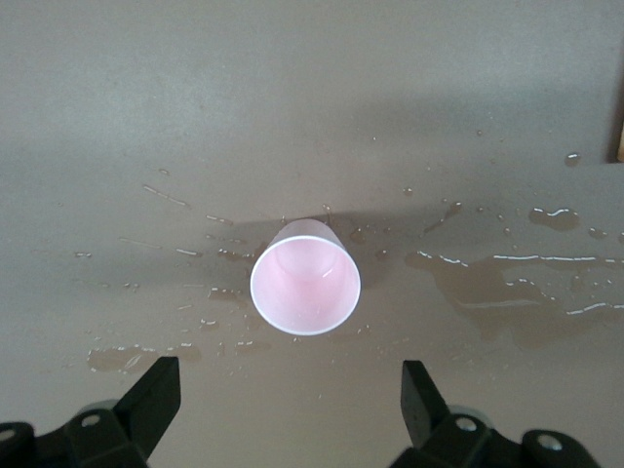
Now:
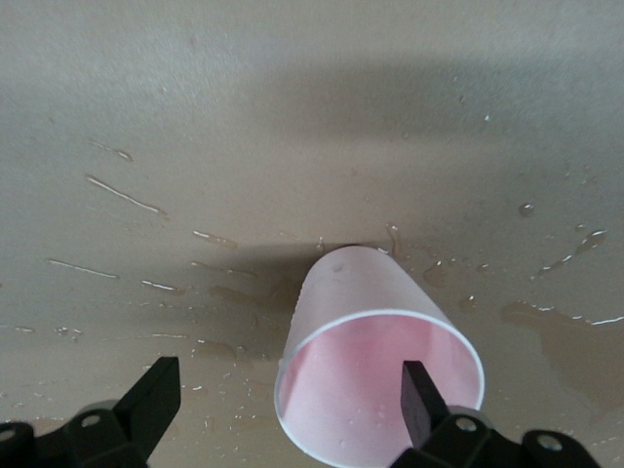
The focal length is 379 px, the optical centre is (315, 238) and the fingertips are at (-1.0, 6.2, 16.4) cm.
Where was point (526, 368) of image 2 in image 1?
[427, 299]
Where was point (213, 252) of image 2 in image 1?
[218, 228]
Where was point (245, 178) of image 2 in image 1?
[235, 182]
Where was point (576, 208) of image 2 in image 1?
[440, 189]
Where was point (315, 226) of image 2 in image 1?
[279, 208]
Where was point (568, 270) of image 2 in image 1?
[443, 229]
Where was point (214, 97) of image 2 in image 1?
[215, 136]
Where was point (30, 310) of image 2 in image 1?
[107, 272]
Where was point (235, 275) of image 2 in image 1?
[233, 242]
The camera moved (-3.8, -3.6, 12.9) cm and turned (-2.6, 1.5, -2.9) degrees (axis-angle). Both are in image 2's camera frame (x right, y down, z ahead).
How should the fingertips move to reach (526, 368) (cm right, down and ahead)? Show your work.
Same point in image 1: (427, 299)
Lens distortion: small
Without the rotation = (427, 299) rotated by (2.6, -1.5, 2.9) degrees = (413, 286)
Disparity in x = 413 - 526 = -113 px
Pixels from centre = 413 - 315 = 98 px
Depth = (focal length × move right - pixels from centre × move ahead) / disparity = (379 × (-3.8) - 98 × 12.9) / (-113) = (-1440.2 - 1264.2) / (-113) = -2704.4 / (-113) = 23.9 cm
Right of the camera ≈ 13.5 cm
Down from the camera ≈ 8.3 cm
Offset = (right, down, depth) - fingertips = (13.5, 8.3, 23.9) - (-1.0, 6.2, 16.4) = (14.5, 2.1, 7.5) cm
Would the fingertips close on that exact spot? no
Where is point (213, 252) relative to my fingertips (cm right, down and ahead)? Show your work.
Same point in image 1: (218, 228)
Lens distortion: small
Without the rotation = (218, 228) rotated by (2.6, -1.5, 2.9) degrees = (208, 205)
Disparity in y = 205 - 252 = -47 px
Pixels from centre = 205 - 238 = -33 px
Depth = (focal length × move down - pixels from centre × move ahead) / disparity = (379 × (-3.6) - (-33) × 12.9) / (-47) = (-1364.4 - (-425.7)) / (-47) = -938.7 / (-47) = 20.0 cm
Right of the camera = (x - centre x) × depth / focal length = (213 - 315) × 20.0 / 379 = -5.4 cm
Down from the camera = (y - centre y) × depth / focal length = (252 - 238) × 20.0 / 379 = 0.7 cm
Offset = (right, down, depth) - fingertips = (-5.4, 0.7, 20.0) - (-1.0, 6.2, 16.4) = (-4.4, -5.5, 3.6) cm
Would the fingertips close on that exact spot? no
